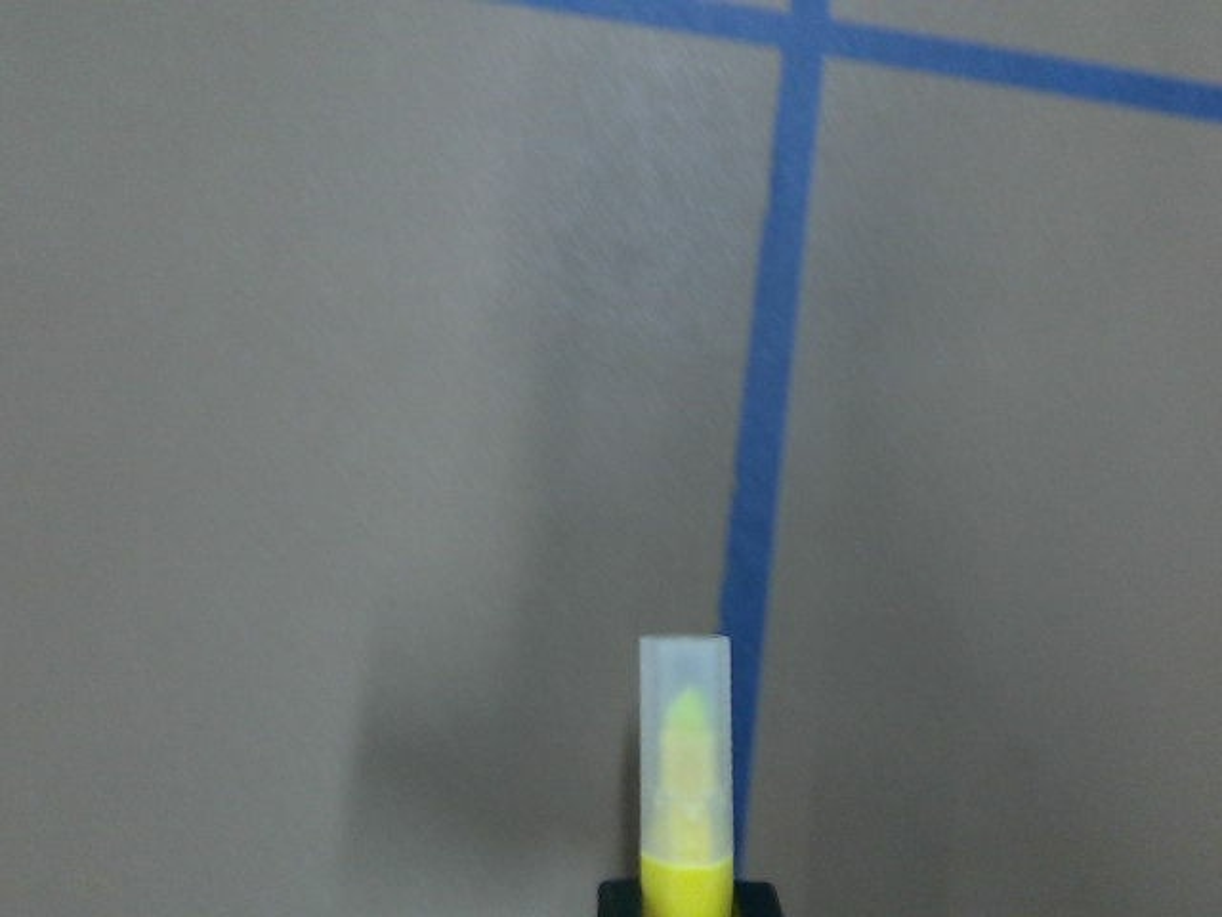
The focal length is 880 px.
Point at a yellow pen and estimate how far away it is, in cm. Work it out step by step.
Location: (684, 669)
Edge pixels: (642, 776), (730, 776)
Apparent span = 730 - 642 = 88 px
True span ~ 1.5 cm
Distance = focal length * true span / apparent span = 880 * 1.5 / 88 = 15.0 cm
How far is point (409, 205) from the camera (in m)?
0.207
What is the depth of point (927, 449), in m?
0.195
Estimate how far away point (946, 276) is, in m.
0.204
